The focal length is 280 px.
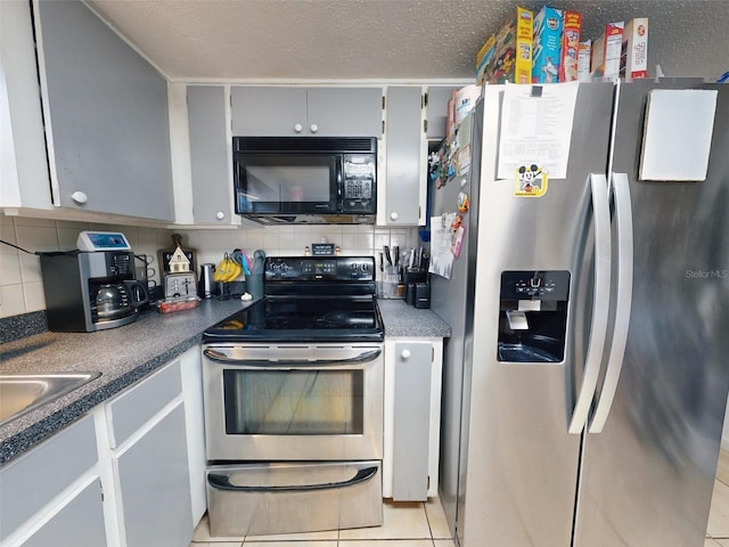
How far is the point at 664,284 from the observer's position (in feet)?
2.89

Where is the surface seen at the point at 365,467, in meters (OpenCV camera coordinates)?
(0.00, 0.83, 1.18)

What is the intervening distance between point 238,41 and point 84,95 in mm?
611

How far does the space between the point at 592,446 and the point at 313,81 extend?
198 centimetres

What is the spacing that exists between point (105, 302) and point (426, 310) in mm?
1449

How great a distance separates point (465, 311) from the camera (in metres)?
0.99

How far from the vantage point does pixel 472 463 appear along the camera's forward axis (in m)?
1.00

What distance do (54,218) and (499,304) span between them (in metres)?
1.72

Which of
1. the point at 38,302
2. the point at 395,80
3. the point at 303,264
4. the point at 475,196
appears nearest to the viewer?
the point at 475,196

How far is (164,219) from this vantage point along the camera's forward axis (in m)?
1.38

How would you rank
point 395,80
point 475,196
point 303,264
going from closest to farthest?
point 475,196
point 395,80
point 303,264

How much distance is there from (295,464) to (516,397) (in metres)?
0.92

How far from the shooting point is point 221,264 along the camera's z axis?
5.71ft

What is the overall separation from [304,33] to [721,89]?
4.62 ft

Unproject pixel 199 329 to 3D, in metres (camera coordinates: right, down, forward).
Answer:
(-0.68, 0.23, 1.14)

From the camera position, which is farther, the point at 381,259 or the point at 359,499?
the point at 381,259

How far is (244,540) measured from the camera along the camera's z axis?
1182 mm

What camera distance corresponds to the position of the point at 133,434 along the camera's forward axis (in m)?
0.83

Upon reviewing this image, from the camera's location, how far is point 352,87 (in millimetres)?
1431

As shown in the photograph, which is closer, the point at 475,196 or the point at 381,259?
the point at 475,196

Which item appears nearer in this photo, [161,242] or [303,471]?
[303,471]

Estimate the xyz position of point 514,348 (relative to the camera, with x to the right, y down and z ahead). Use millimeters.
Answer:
(549, 274, 1013)

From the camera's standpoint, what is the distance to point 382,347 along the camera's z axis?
115 centimetres
